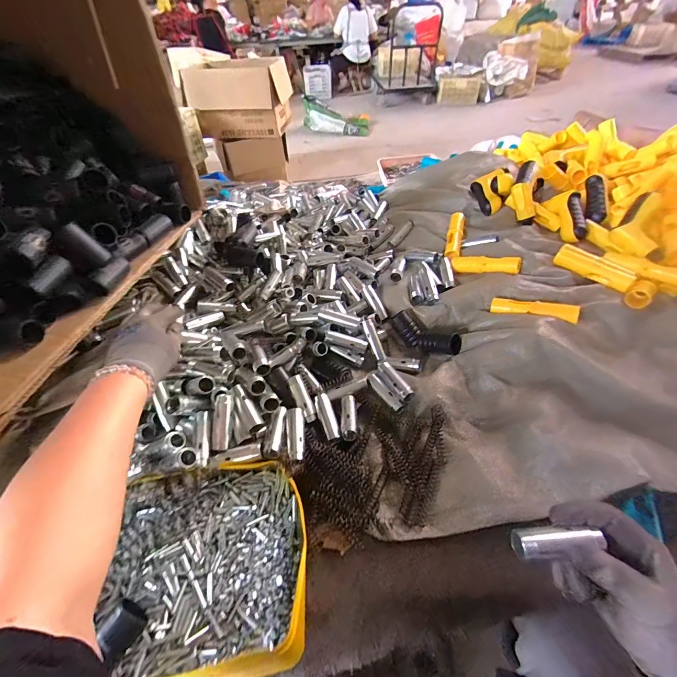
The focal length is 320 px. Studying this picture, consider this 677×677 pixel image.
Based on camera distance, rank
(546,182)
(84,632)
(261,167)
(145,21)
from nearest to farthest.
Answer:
1. (84,632)
2. (145,21)
3. (546,182)
4. (261,167)

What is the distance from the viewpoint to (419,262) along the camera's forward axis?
64.9 centimetres

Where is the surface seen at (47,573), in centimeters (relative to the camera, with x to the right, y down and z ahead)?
(-19.1, 15.4, 21.3)

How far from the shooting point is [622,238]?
2.101ft

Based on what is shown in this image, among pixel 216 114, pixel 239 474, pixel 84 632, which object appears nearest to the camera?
pixel 84 632

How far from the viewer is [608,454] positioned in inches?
14.46

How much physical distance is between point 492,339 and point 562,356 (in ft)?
0.294

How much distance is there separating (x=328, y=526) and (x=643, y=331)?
1.870 feet

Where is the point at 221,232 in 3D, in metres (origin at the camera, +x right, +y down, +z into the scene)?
(-0.282, -0.257, 0.781)

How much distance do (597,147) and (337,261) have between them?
642mm

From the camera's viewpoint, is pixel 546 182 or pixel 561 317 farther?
pixel 546 182

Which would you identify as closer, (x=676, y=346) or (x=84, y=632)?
(x=84, y=632)

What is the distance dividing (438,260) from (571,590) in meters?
0.524

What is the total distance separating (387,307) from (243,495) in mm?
383

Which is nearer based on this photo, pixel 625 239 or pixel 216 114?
pixel 625 239

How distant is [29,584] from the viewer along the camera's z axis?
0.201 metres

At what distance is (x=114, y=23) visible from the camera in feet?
1.529

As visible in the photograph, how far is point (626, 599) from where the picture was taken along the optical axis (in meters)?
0.248

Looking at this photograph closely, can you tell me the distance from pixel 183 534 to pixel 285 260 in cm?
51.3

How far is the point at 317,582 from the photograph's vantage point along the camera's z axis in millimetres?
351

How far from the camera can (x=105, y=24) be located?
466 millimetres

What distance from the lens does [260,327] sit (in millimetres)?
547

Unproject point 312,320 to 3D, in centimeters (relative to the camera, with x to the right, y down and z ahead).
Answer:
(-4.5, -3.1, 55.9)
